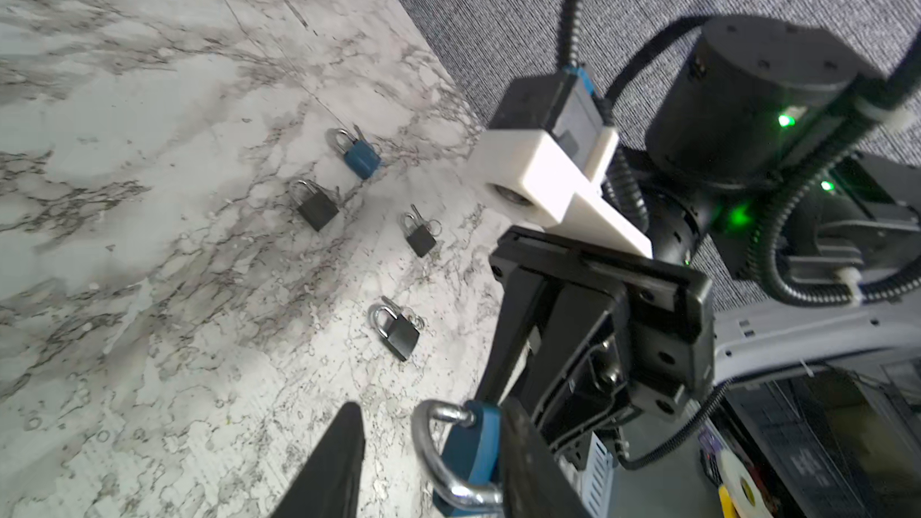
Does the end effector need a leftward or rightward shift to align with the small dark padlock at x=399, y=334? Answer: Left.
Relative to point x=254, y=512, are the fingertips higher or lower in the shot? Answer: Higher.
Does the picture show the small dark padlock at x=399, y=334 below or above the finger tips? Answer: Above.
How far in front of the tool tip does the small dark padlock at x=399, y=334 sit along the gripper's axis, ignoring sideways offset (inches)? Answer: ~8.0in.
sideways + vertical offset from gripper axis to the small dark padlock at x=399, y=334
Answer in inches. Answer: Left: 0.9in / down: 6.7in.
